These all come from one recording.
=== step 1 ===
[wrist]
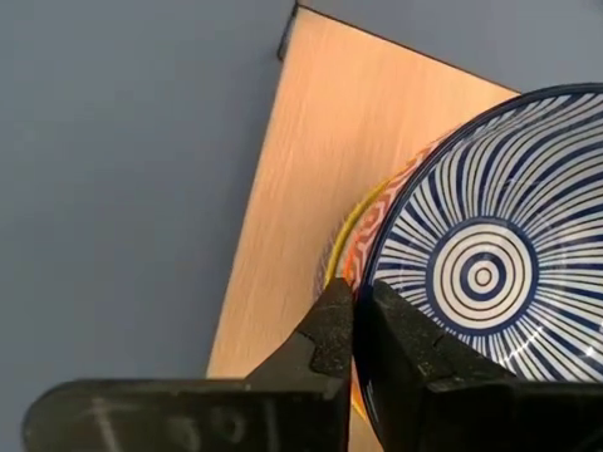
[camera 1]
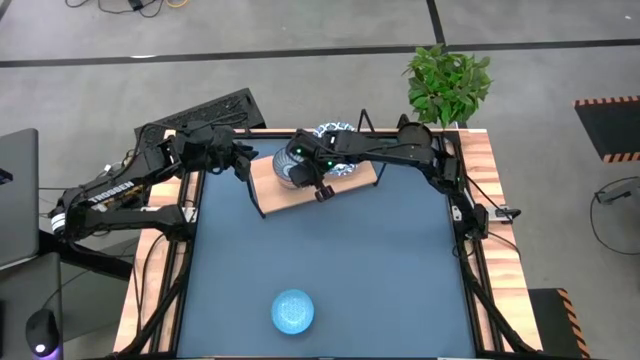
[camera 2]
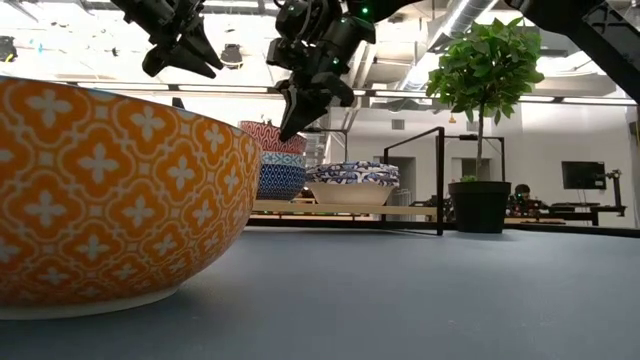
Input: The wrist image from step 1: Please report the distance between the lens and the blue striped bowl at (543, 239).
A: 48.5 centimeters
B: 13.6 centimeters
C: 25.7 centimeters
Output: B
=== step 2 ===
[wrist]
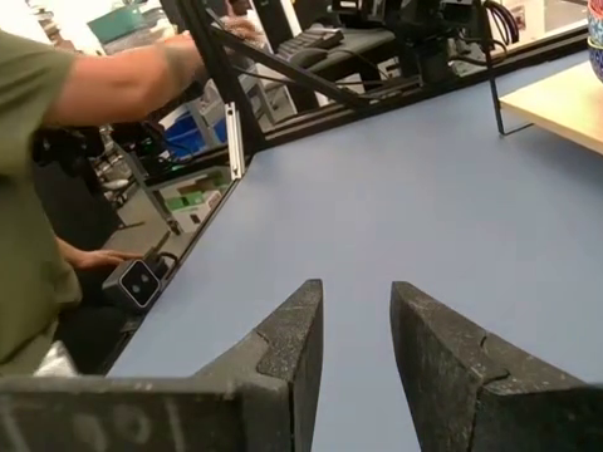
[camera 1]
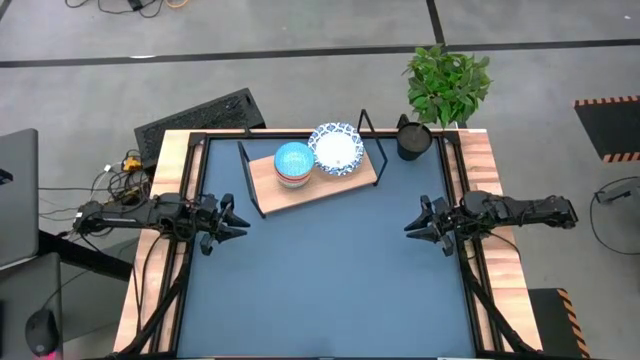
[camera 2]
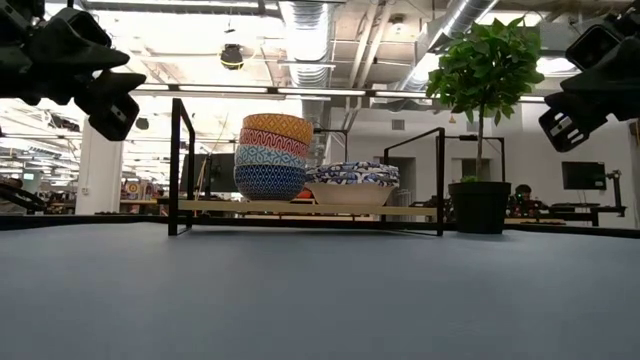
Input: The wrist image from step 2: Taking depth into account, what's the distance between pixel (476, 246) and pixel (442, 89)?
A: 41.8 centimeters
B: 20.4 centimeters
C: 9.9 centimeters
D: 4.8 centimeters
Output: A
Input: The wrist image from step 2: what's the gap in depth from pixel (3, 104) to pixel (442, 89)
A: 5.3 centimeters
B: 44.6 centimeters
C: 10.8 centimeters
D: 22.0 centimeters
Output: D
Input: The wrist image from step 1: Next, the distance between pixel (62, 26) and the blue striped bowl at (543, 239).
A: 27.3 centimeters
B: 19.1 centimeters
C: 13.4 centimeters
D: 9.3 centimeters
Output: A
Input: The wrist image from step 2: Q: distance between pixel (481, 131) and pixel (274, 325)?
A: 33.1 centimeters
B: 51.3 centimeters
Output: B
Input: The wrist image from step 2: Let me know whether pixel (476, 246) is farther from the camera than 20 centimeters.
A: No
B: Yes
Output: B
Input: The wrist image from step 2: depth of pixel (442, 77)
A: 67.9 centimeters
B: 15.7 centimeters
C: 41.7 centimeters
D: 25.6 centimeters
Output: A
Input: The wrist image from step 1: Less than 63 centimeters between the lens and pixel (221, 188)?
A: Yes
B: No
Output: A
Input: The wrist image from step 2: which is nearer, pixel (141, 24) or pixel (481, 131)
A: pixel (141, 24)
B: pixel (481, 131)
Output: B
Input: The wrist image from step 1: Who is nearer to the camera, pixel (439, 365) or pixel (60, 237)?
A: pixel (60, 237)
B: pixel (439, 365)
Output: B
